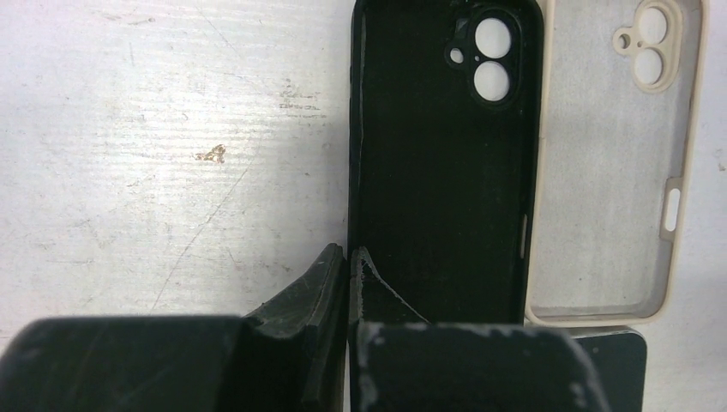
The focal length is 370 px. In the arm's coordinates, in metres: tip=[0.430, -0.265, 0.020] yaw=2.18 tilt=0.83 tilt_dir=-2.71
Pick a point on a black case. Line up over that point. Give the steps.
Black case: at (445, 145)
Where the gripper would land: (347, 251)
Gap right in the picture ≈ 0.038 m
Gap up in the picture ≈ 0.043 m
Picture right, in the arm's axes = (cos(yaw), sin(yaw)) = (cos(2.18), sin(2.18)) = (-0.572, 0.820)
Picture up, in the arm's axes = (-sin(yaw), cos(yaw)) = (-0.820, -0.572)
Move = gap right × picture right + gap up × picture up = 0.038 × (-0.572, 0.820) + 0.043 × (-0.820, -0.572) = (-0.057, 0.007) m
New position = tip + move = (0.430, -0.265) + (-0.057, 0.007) = (0.373, -0.258) m
Length of the move = √((-0.057)² + 0.007²) = 0.057 m
Lined up to begin with (within 0.02 m)? 0.057 ≥ 0.02, so no
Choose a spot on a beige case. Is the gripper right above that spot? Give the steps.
Beige case: at (616, 128)
Where the gripper would land: (347, 251)
Gap right in the picture ≈ 0.118 m
Gap up in the picture ≈ 0.053 m
Picture right, in the arm's axes = (cos(yaw), sin(yaw)) = (cos(2.18), sin(2.18)) = (-0.572, 0.820)
Picture up, in the arm's axes = (-sin(yaw), cos(yaw)) = (-0.820, -0.572)
Move = gap right × picture right + gap up × picture up = 0.118 × (-0.572, 0.820) + 0.053 × (-0.820, -0.572) = (-0.111, 0.066) m
New position = tip + move = (0.430, -0.265) + (-0.111, 0.066) = (0.319, -0.199) m
Length of the move = √((-0.111)² + 0.066²) = 0.129 m
Lined up (within 0.02 m)? 0.129 ≥ 0.02, so no
